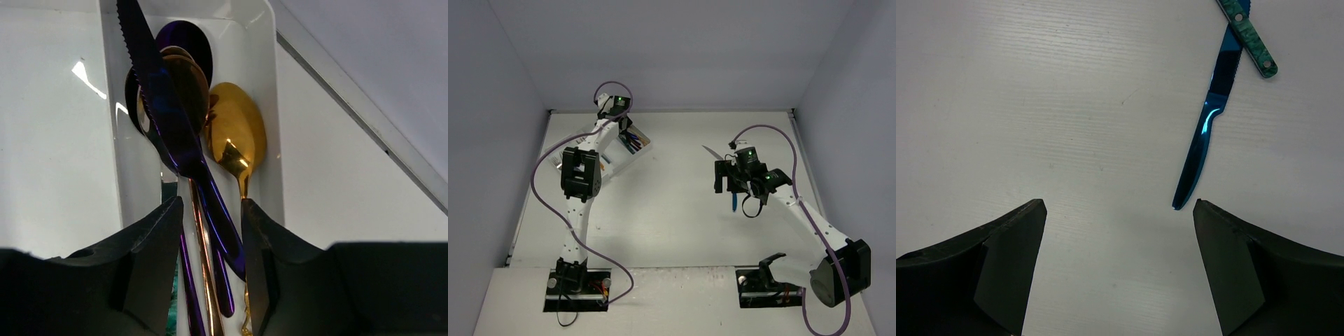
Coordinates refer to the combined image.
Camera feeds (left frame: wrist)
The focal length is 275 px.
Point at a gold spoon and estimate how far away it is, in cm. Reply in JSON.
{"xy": [237, 133], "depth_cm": 18.6}
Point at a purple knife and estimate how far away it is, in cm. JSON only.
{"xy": [175, 133], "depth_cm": 14.9}
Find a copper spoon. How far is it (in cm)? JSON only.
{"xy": [187, 84], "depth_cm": 16.2}
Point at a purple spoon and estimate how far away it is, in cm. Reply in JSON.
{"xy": [185, 36], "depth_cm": 16.7}
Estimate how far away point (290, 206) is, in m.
0.220
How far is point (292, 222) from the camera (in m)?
0.222
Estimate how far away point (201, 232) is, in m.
0.194
